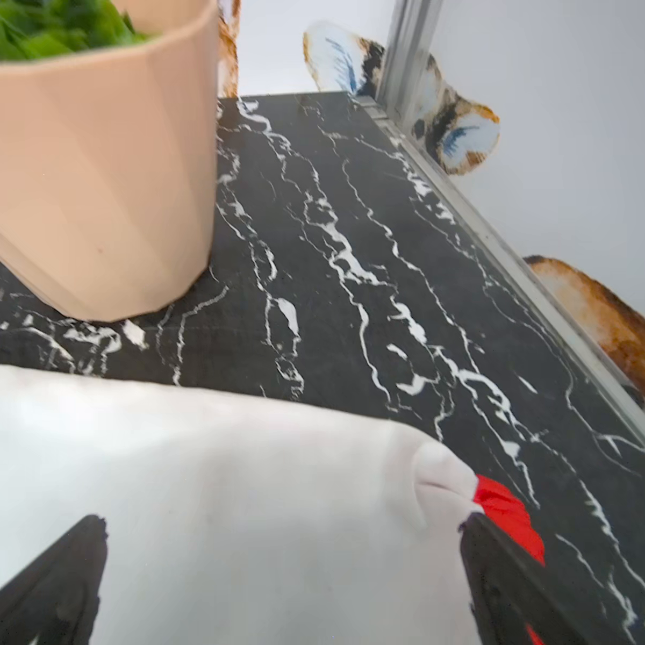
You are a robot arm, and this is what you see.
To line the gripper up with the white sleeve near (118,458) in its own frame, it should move 72 mm left and 28 mm down.
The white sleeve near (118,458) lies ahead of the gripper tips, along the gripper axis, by 51 mm.
